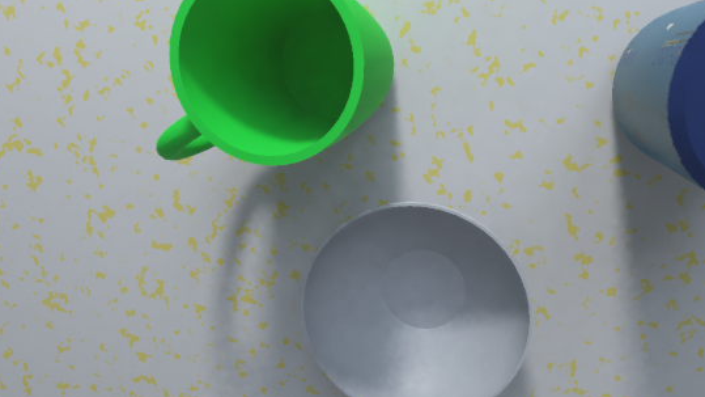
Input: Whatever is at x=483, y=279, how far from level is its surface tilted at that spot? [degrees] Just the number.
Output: 35
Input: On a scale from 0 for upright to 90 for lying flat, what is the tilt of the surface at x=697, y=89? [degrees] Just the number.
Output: 90
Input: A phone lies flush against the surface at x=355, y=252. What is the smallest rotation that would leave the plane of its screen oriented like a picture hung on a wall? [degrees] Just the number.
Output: 48
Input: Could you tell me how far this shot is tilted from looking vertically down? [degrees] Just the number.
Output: 19
